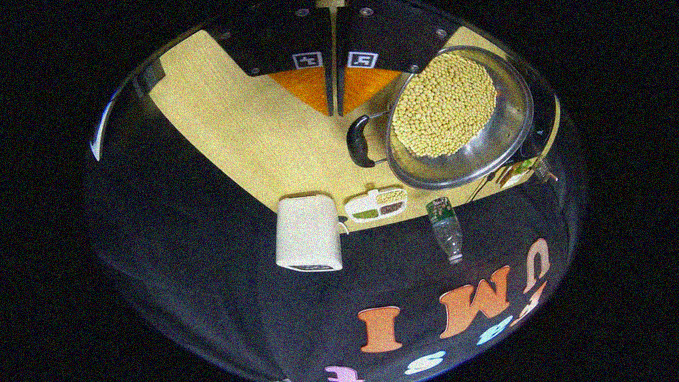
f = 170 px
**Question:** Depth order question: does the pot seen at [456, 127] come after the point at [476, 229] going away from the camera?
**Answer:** no

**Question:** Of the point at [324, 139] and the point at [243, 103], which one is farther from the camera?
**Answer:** the point at [324, 139]

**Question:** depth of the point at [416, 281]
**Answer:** 18.7 inches

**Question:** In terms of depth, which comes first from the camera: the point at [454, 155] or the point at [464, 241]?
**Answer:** the point at [454, 155]

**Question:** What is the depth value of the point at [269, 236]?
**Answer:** 24.9 inches

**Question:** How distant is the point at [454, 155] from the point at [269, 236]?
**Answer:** 27.3 inches

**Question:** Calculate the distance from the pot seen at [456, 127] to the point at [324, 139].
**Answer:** 8.0 inches

